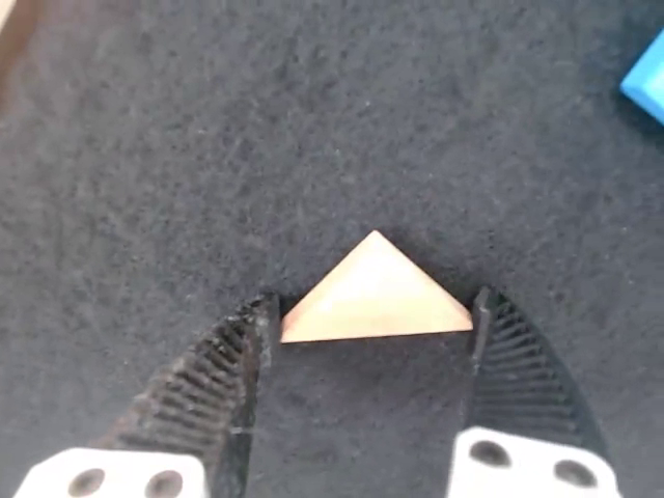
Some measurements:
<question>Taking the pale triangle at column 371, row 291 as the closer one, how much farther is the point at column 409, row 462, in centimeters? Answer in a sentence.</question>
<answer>I'd say 3.7 cm.</answer>
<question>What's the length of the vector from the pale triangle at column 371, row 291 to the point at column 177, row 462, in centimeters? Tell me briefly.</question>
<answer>About 5.3 cm, straight-line.</answer>
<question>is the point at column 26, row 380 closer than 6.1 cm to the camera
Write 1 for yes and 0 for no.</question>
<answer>0</answer>
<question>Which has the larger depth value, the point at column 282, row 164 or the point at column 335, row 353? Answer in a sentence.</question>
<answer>I think the point at column 335, row 353.</answer>
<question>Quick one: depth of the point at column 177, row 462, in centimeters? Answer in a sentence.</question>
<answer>The depth is 7.3 cm.</answer>
